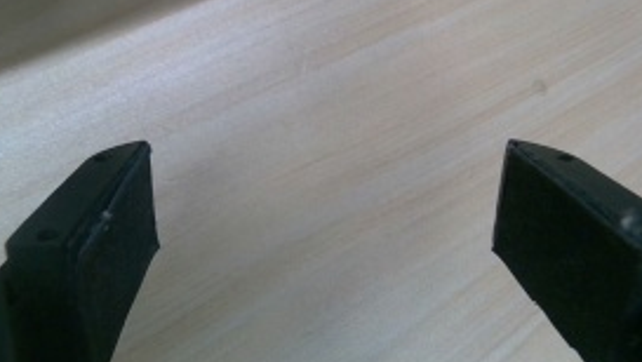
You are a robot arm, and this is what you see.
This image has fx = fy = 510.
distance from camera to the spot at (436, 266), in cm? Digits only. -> 16.6
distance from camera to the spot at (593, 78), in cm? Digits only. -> 20.4
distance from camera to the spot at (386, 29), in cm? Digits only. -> 16.7
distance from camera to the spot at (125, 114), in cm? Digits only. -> 13.1
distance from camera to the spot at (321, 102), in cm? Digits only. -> 15.5
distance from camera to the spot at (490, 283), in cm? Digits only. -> 17.4
